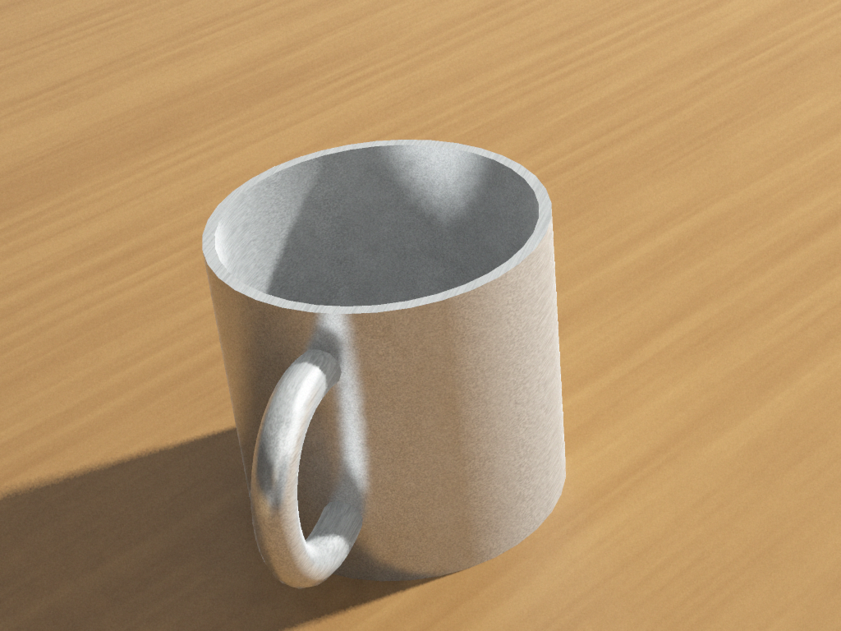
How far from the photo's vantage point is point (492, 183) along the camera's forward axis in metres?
0.408

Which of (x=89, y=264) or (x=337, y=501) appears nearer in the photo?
(x=337, y=501)

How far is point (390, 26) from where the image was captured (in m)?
0.684

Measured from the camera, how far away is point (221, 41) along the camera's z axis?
2.257 feet

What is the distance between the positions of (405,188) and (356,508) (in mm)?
91

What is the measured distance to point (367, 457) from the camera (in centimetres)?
37.0

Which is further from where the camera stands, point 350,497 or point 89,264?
point 89,264

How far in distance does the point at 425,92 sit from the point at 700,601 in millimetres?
301

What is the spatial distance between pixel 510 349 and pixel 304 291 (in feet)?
0.268

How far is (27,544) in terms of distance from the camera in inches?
16.31

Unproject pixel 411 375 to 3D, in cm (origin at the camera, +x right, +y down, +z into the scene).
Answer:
(-0.2, 1.3, 35.8)

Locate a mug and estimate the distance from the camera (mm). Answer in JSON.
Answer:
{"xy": [395, 381], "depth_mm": 358}

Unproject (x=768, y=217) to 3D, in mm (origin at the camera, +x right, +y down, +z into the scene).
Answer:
(112, -32, 520)

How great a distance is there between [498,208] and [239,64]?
28.2cm

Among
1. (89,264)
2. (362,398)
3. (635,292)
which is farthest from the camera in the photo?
(89,264)

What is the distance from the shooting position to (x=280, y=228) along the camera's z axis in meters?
0.416

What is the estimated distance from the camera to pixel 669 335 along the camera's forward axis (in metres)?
0.468

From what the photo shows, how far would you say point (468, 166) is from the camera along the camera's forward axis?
1.348 ft
